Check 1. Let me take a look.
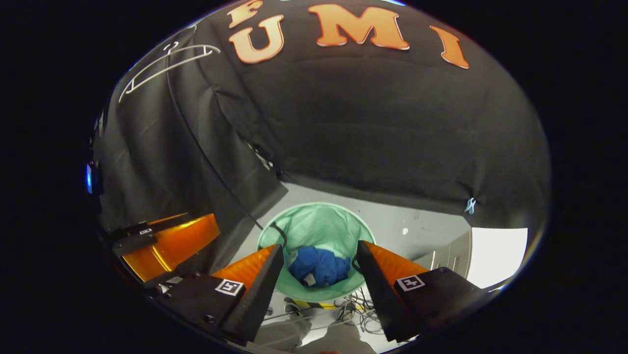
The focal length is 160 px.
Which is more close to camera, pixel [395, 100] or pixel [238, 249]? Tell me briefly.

Pixel [395, 100], I think.

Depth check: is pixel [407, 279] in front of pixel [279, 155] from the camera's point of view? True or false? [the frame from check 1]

true

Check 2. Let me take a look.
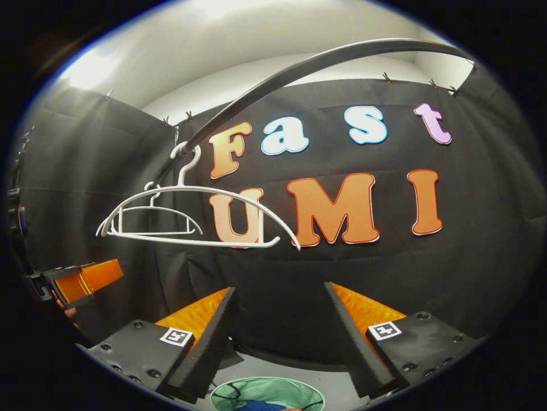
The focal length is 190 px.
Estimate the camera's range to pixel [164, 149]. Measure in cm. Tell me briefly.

Around 108.1 centimetres.

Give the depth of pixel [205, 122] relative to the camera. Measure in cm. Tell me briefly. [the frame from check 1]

68.9 centimetres or so.

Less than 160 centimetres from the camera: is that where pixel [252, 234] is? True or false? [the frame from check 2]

true

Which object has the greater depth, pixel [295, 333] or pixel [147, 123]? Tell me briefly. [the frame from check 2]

Pixel [147, 123] is further.

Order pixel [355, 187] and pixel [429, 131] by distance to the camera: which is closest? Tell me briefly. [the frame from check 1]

Closer: pixel [429, 131]

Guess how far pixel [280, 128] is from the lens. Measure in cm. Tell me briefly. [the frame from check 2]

Roughly 90.3 centimetres.

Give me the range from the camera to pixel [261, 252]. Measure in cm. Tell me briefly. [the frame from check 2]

I'd say 86.9 centimetres.

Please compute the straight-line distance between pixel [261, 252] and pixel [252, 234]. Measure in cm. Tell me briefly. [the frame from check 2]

Somewhere around 10.9 centimetres.

